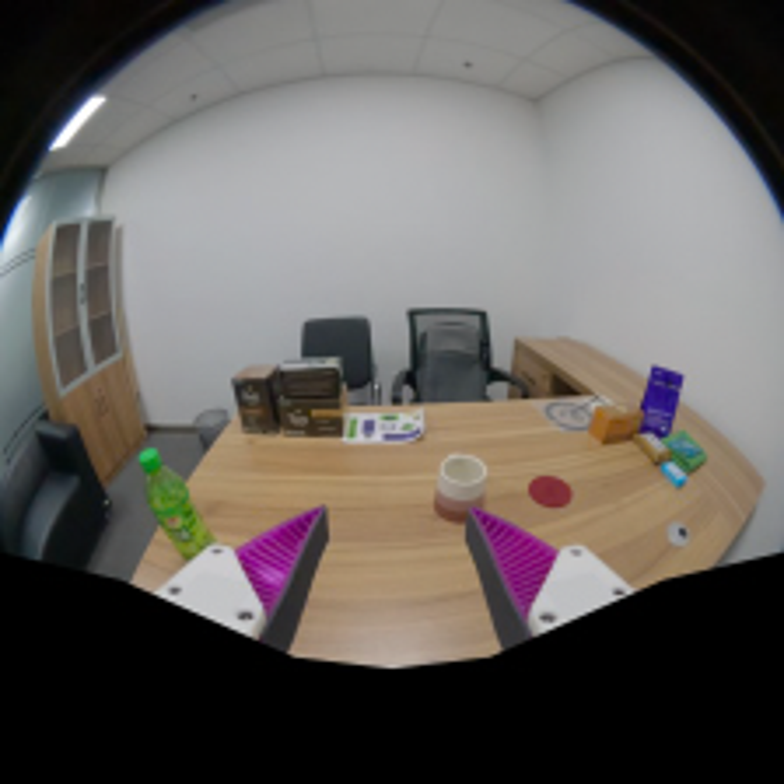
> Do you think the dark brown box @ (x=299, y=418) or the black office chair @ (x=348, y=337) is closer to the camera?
The dark brown box
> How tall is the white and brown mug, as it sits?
7.8 centimeters
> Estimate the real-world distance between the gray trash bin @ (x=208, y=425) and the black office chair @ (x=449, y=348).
152.6 centimeters
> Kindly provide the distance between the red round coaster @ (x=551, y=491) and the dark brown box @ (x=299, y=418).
55.0 centimeters
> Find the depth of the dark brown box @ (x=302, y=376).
63.2 centimeters
